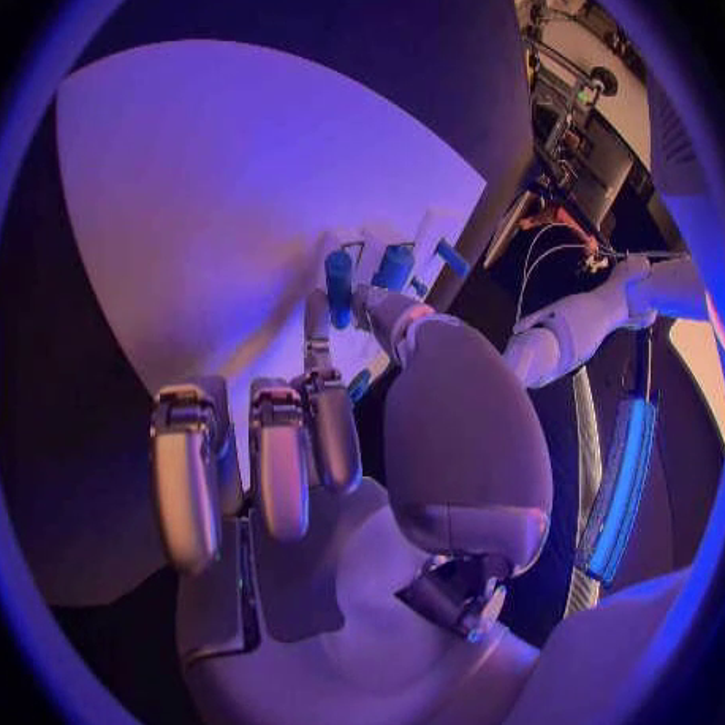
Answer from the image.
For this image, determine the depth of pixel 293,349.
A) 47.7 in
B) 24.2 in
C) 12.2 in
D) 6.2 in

D) 6.2 in

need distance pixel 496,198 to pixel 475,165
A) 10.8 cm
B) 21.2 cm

B) 21.2 cm

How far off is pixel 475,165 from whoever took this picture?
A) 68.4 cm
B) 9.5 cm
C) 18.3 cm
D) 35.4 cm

C) 18.3 cm

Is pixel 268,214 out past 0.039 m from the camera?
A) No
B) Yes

B) Yes

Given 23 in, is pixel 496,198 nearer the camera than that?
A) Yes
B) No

A) Yes

